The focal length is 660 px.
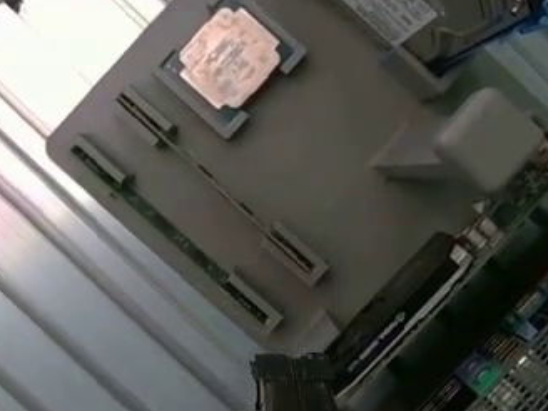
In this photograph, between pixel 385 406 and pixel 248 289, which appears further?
pixel 385 406

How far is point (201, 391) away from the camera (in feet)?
1.245

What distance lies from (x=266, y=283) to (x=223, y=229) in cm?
3.8

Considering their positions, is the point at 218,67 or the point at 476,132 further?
the point at 218,67

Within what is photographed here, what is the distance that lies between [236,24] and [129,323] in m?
0.177

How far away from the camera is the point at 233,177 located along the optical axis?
0.362 metres

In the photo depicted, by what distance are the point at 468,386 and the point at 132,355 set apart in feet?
0.602

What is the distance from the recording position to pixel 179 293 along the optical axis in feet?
1.231

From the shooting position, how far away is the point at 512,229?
0.967 feet

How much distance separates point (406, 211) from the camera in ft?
1.207

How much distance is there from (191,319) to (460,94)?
0.197 m

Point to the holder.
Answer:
(341, 141)

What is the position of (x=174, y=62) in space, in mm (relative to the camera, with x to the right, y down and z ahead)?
(-53, -77, 348)

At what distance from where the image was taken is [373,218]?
0.367 m

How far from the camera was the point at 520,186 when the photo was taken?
1.064 ft

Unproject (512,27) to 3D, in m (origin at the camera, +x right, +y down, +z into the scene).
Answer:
(0.087, -0.065, 0.241)

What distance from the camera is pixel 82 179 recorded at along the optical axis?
0.358 meters

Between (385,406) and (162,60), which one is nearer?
(162,60)
